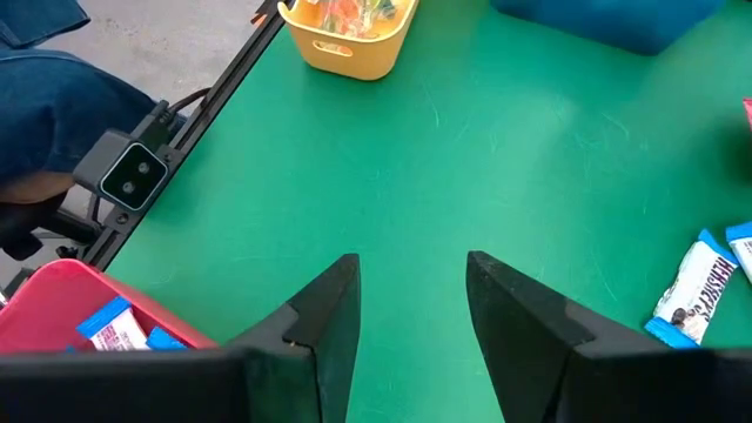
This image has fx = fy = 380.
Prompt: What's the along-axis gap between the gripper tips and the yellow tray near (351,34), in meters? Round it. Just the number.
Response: 0.25

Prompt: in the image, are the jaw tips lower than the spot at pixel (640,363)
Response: No.

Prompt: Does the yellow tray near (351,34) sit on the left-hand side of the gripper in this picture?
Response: Yes.

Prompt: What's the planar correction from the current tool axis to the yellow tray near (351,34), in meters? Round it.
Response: 0.03 to the left, then 0.08 up

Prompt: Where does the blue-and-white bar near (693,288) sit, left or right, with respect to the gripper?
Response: right

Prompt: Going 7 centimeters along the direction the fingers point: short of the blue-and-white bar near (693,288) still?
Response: Yes.

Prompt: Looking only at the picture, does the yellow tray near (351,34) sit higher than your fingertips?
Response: Yes.

